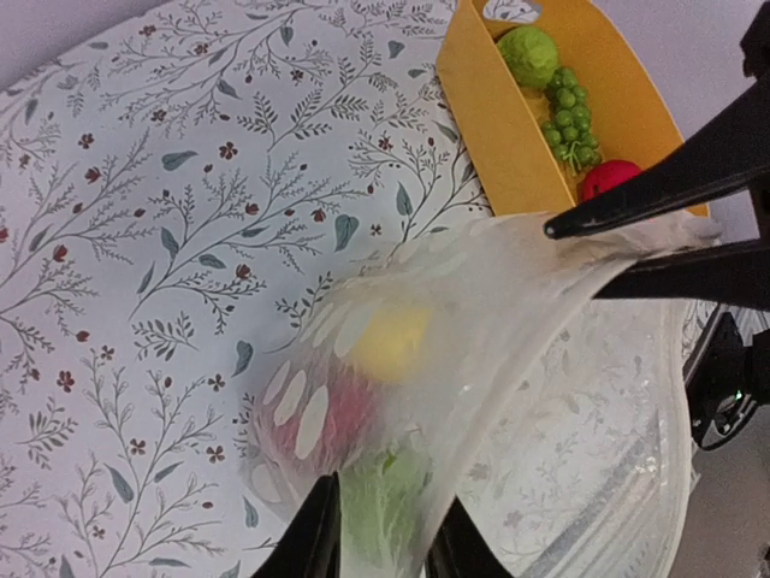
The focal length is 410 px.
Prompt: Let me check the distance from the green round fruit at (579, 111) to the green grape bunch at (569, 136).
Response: 3.4 cm

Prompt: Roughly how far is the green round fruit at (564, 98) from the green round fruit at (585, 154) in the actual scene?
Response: 6.8 cm

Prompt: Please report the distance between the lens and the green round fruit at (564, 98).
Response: 38.9 cm

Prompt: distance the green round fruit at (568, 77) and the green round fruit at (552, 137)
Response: 8.4 cm

